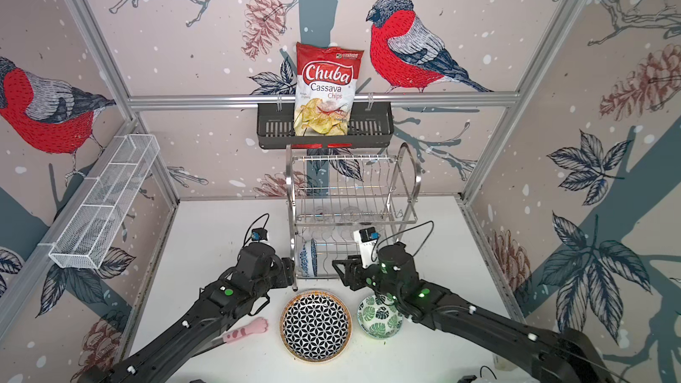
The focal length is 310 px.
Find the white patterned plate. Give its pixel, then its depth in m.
(316, 326), 0.877 m
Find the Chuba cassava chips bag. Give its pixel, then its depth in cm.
(326, 77), 84.3 cm
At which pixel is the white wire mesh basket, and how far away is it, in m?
(83, 244), 0.706 m
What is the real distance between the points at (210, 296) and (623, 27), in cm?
100.2
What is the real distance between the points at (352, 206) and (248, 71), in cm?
52.6
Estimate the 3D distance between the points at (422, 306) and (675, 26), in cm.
67.5
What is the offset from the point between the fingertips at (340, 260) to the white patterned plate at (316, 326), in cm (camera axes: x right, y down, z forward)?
-6.1, 19.5, 5.8
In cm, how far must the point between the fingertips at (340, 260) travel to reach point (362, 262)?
10.9
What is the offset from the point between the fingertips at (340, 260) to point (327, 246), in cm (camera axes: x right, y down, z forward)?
-1.9, -2.2, 20.1
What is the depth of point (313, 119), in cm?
89.4
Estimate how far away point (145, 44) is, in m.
0.835
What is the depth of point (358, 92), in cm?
96.0
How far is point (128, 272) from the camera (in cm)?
97.1
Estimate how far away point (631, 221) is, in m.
0.629
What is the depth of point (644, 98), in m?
0.601
